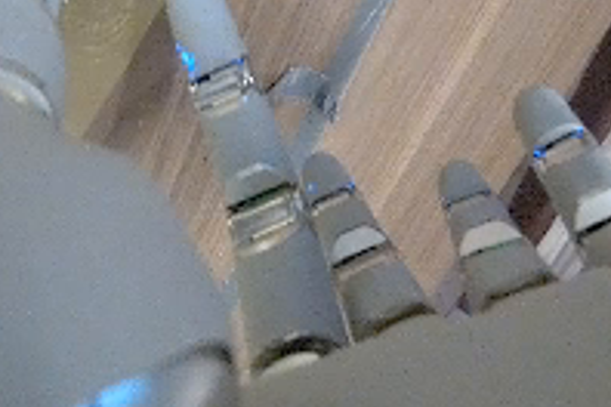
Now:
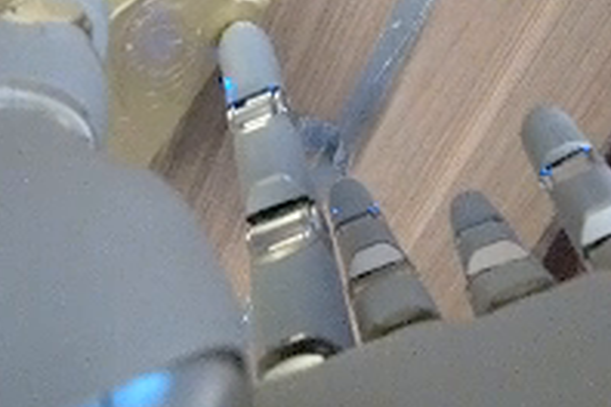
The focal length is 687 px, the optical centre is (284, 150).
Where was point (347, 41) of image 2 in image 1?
out of view
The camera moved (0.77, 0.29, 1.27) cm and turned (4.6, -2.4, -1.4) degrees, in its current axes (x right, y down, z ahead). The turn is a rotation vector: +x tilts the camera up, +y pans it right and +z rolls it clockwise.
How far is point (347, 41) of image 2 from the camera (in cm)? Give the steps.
Same point in image 1: out of view, so can't triangulate
Depth by eye ~ 21.6 cm
